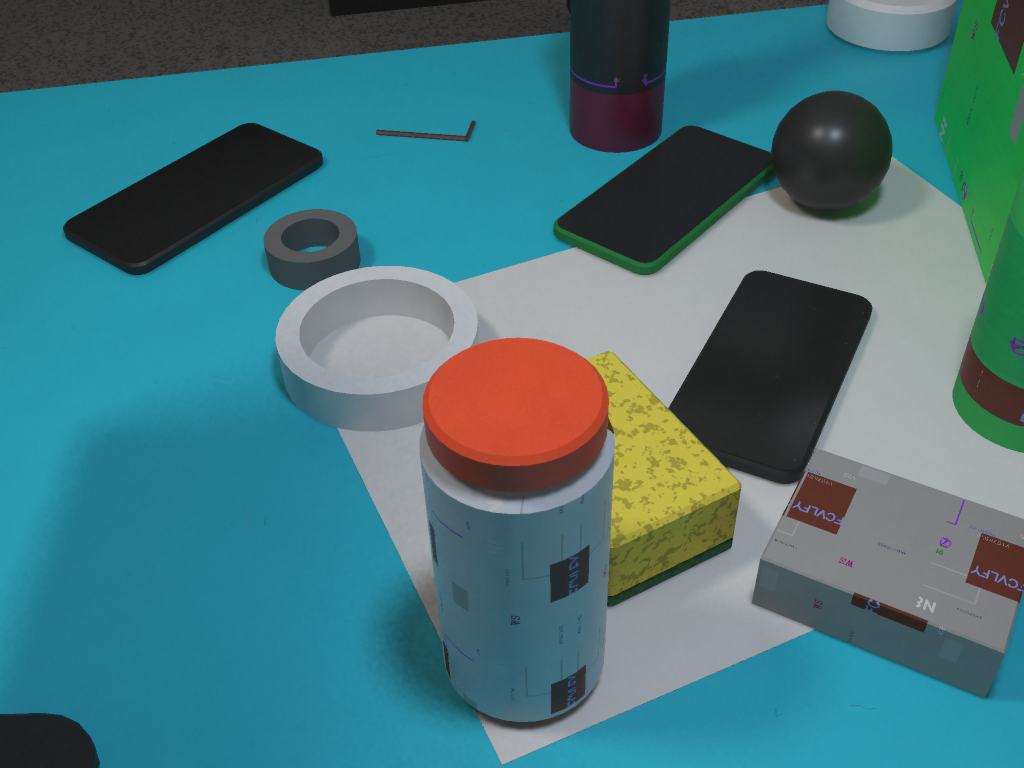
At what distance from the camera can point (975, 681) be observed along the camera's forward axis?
0.42 meters

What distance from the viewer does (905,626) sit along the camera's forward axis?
419 millimetres

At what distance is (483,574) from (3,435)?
29.9 centimetres

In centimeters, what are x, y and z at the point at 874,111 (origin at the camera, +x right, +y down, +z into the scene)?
(20.0, -15.0, 62.4)

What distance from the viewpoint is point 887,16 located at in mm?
784

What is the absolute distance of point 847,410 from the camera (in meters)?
0.54

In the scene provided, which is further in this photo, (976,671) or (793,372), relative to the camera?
(793,372)

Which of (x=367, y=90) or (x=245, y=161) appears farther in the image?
(x=367, y=90)

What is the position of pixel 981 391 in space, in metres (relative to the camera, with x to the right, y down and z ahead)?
(0.212, 0.003, 0.512)

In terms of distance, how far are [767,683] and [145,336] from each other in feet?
1.18

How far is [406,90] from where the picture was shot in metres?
0.78

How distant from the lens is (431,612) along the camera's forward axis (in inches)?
18.00

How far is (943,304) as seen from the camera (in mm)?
594

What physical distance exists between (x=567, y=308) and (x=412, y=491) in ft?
0.49

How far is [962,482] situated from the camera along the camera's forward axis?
50.1 cm

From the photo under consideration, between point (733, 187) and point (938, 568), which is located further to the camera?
point (733, 187)

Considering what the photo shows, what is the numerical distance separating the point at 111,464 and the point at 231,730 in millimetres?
160
